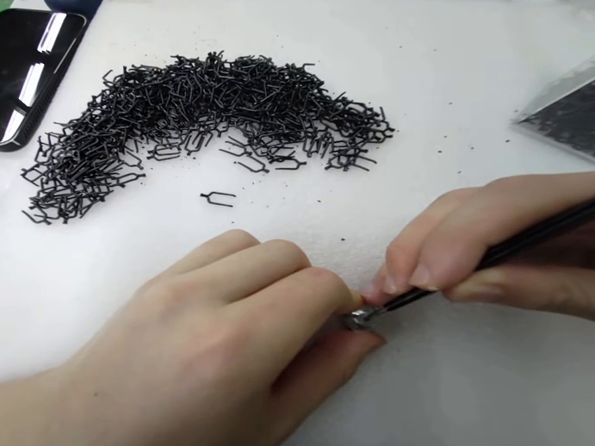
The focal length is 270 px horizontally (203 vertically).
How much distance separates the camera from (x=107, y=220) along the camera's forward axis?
0.125 meters

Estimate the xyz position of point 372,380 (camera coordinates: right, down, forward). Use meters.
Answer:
(0.030, 0.091, 0.134)

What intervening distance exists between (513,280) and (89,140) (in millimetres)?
198

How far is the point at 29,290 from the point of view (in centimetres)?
10.5

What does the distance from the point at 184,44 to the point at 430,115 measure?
180 millimetres

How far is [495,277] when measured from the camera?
104 mm

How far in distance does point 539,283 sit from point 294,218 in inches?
3.54

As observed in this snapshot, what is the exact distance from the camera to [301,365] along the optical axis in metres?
0.106

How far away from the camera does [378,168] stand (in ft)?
0.574

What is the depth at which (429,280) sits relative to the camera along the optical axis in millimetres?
104

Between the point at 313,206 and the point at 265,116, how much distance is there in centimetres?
7.9

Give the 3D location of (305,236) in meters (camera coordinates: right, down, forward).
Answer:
(0.003, 0.009, 0.151)

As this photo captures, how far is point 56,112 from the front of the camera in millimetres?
138

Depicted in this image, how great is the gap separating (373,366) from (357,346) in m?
0.028

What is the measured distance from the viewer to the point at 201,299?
0.250 feet

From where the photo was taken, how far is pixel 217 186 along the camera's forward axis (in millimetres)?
147

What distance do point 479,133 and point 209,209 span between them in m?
0.173

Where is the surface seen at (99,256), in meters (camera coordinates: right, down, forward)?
(-0.099, 0.023, 0.119)
